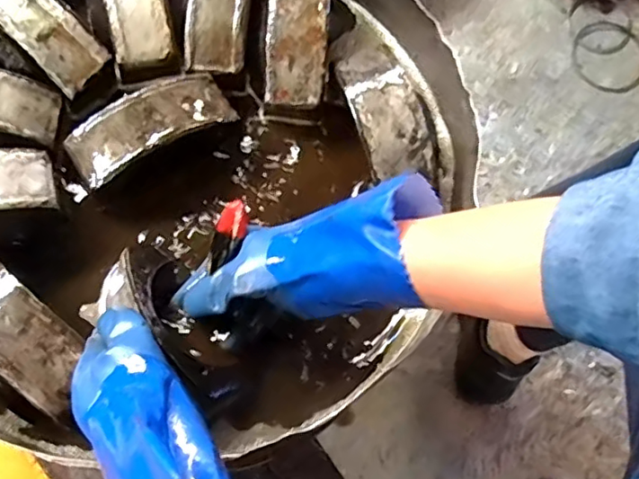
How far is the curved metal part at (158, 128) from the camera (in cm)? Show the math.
Edge pixels: (71, 162), (219, 88)
Real size ~ 15.7 cm
Size in the image = sqrt((219 - 71)**2 + (162 - 88)**2) = 165 px
Focal length ~ 580 px
Depth = focal length * real size / size in the image = 580 * 15.7 / 165 = 55.2 cm
